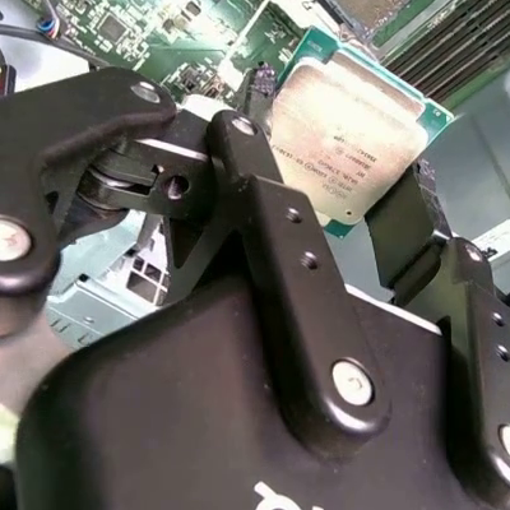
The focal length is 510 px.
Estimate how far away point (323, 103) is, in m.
0.14
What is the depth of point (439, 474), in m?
0.07
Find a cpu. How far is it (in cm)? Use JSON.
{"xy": [348, 142], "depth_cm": 14.5}
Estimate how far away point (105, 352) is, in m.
0.06
